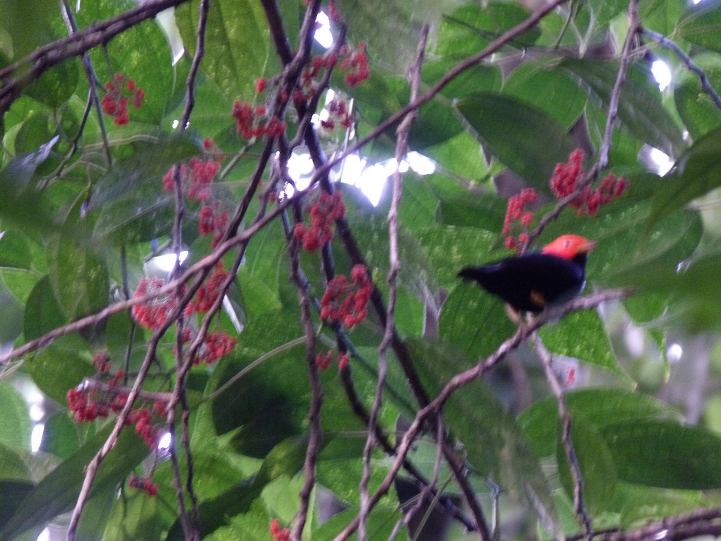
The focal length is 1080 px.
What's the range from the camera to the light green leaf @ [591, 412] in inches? Roughly 29.6 inches
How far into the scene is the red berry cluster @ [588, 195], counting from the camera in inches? Roughly 27.2 inches
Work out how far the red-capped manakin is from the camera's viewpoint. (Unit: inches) Roughly 29.7 inches
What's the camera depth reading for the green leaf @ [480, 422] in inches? Roughly 26.5 inches
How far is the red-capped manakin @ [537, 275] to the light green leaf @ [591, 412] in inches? Roughly 4.0 inches
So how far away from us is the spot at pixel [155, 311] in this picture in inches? Roughly 28.4 inches
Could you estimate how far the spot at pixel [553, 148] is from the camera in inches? Roughly 29.9 inches
